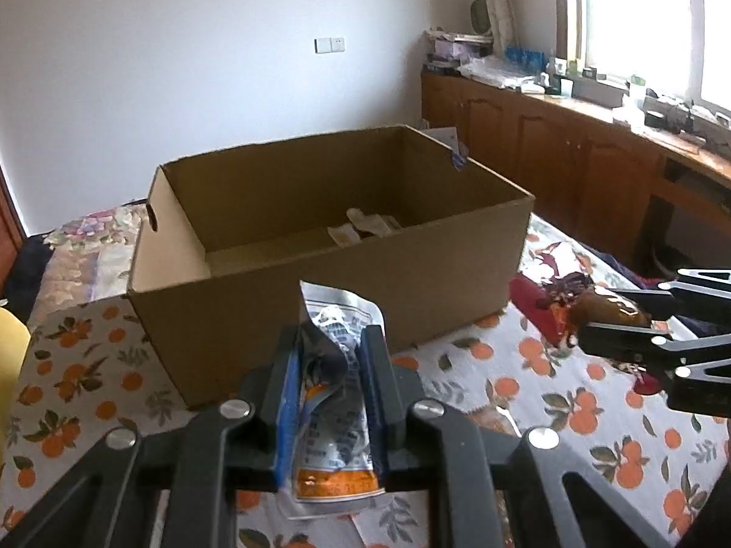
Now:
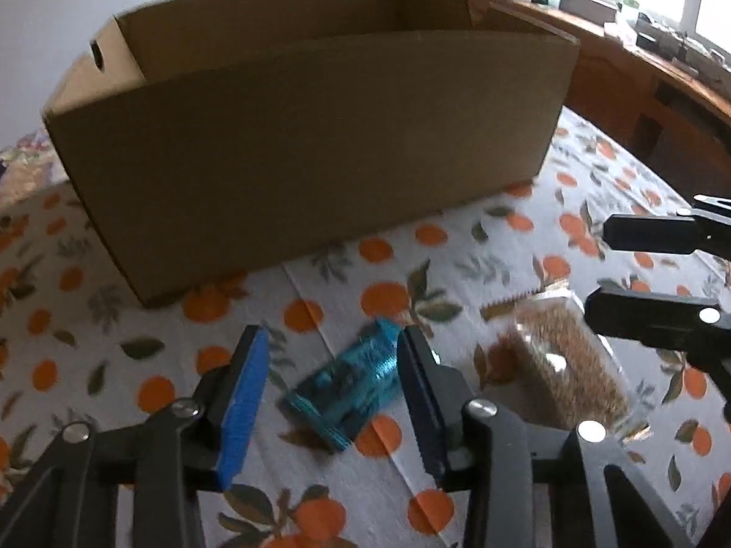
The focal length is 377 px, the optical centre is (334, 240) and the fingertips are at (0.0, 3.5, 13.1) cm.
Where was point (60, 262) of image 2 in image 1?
[122, 366]
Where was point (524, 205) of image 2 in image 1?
[490, 335]
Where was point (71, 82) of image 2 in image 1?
[139, 254]
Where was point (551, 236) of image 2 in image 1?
[507, 360]
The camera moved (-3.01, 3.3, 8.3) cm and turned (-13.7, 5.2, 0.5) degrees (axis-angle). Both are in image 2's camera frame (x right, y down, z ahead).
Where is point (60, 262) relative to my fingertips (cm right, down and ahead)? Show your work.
Match in image 1: (122, 366)
Lens distortion: too large to triangulate
Estimated depth ≈ 21.5 cm
Right of the camera ≈ -19.4 cm
Down from the camera ≈ 1.6 cm
Offset = (right, down, depth) − fingertips = (-19.4, 1.6, 21.5) − (0.0, 3.5, 13.1) = (-19.4, -1.9, 8.4) cm
Would the fingertips close on that exact spot? no
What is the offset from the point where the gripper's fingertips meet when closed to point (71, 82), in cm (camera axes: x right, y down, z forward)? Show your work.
Match in image 1: (139, 254)
Lens distortion: too large to triangulate
Estimated depth ≈ 13.4 cm
Right of the camera ≈ -12.4 cm
Down from the camera ≈ -7.5 cm
Offset = (right, down, depth) − fingertips = (-12.4, -7.5, 13.4) − (0.0, 3.5, 13.1) = (-12.4, -11.0, 0.3) cm
Would the fingertips close on that exact spot? no
